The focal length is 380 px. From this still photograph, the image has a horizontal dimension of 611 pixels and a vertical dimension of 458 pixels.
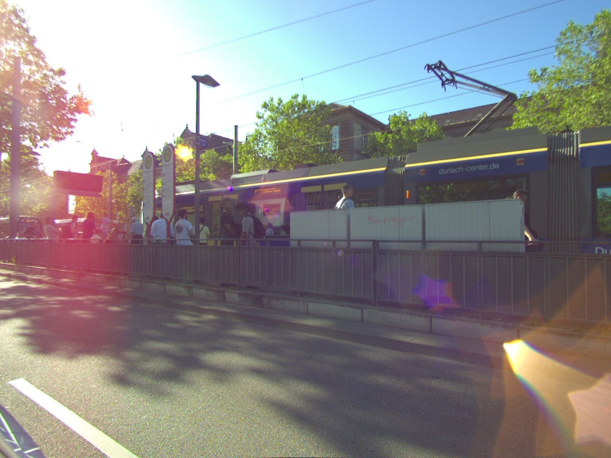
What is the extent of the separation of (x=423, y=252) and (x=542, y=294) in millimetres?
1412

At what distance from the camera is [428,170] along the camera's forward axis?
8.80 m

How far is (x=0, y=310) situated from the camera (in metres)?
7.66

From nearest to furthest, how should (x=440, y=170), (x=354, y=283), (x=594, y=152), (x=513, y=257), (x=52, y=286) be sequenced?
(x=513, y=257), (x=354, y=283), (x=594, y=152), (x=440, y=170), (x=52, y=286)

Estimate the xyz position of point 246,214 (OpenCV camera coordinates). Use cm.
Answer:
(-111, -27, 718)

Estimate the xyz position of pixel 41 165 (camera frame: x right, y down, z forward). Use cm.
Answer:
(-3492, -818, 5015)

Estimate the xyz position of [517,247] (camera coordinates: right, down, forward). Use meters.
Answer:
(2.50, 0.22, 4.50)

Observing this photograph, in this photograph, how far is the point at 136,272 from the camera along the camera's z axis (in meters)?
9.43

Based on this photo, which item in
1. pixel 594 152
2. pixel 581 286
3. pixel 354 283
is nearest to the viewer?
pixel 581 286

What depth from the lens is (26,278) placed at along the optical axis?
12.4 metres

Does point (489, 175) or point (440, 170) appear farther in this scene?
point (440, 170)

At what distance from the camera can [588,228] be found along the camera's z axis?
854 centimetres

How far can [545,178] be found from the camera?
750 cm

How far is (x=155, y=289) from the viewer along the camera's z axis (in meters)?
8.65

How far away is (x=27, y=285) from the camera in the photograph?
1134 cm

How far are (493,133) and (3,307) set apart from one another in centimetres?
1105

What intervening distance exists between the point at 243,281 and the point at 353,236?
247 cm

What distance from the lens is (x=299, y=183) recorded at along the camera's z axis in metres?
11.1

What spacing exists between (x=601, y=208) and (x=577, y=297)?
19.4 feet

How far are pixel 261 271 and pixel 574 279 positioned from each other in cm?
459

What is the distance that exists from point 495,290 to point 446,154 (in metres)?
4.92

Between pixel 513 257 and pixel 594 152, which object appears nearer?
pixel 513 257

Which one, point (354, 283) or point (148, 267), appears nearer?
point (354, 283)
